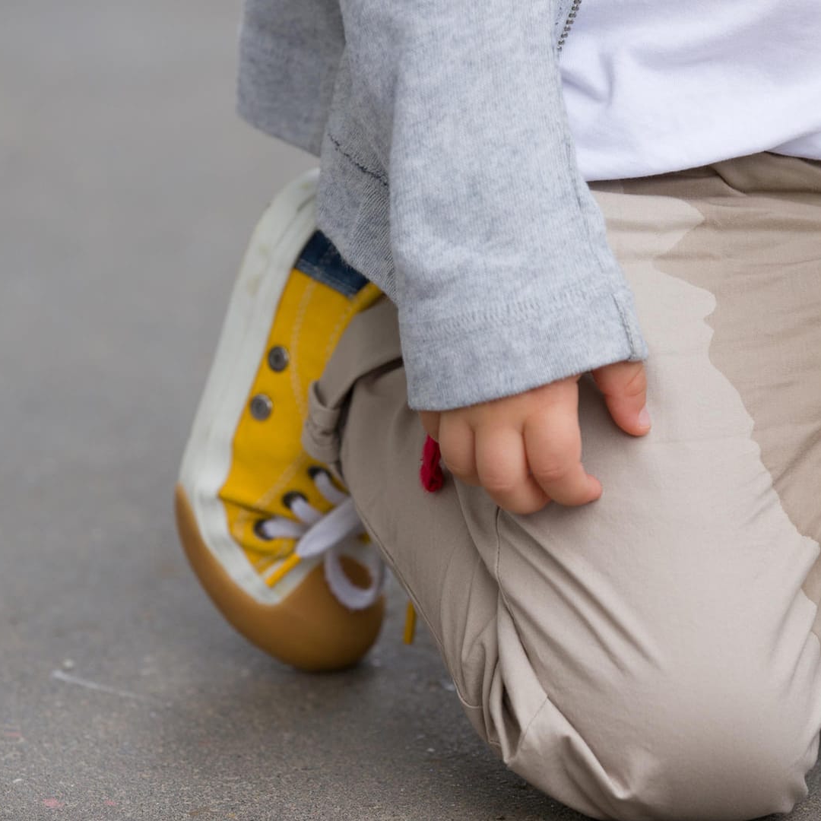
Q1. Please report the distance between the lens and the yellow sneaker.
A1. 70.0 cm

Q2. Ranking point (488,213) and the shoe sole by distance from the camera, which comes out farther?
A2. the shoe sole

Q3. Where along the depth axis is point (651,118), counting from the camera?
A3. 61.8 cm

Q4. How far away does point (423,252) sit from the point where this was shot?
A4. 56.8 cm

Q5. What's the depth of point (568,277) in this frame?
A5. 56.5 cm

